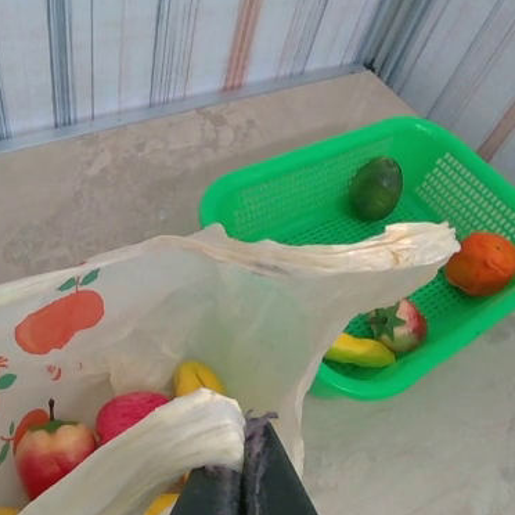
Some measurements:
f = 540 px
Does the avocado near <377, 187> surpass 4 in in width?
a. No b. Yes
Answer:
a
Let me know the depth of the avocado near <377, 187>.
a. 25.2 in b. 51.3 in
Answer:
a
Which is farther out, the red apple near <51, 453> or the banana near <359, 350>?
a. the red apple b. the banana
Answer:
b
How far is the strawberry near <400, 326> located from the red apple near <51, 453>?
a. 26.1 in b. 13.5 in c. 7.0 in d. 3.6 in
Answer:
b
